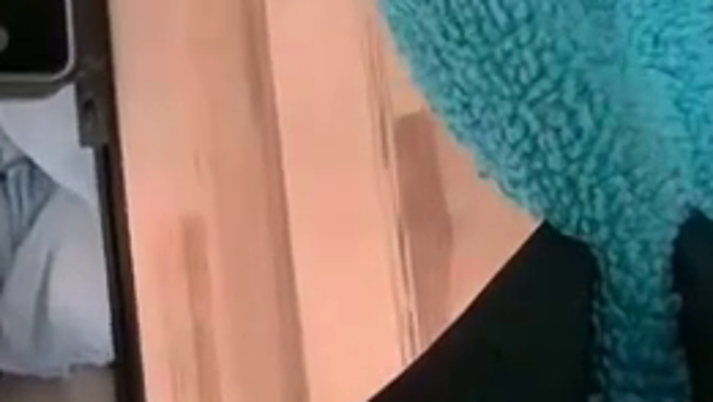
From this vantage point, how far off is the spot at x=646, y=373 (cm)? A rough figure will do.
9 cm

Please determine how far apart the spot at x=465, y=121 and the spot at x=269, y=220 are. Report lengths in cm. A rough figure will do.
13 cm

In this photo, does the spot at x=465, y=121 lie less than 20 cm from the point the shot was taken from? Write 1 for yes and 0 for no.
1

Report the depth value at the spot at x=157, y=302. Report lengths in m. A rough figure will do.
0.28 m

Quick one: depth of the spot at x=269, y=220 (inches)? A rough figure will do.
9 in

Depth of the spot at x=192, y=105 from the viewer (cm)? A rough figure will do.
25 cm

